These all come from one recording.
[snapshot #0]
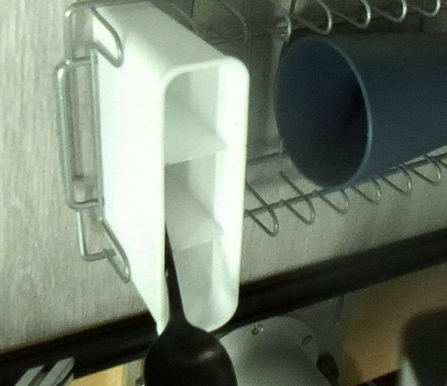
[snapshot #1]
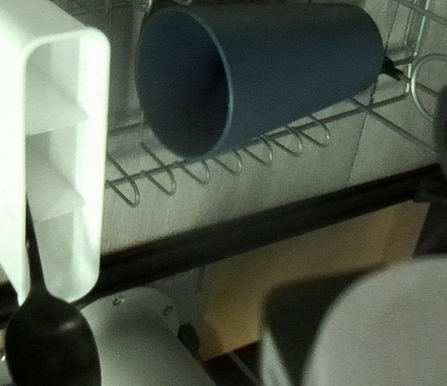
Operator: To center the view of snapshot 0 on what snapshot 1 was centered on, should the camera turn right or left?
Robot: Right
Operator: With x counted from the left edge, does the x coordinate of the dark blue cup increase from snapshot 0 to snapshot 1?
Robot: No
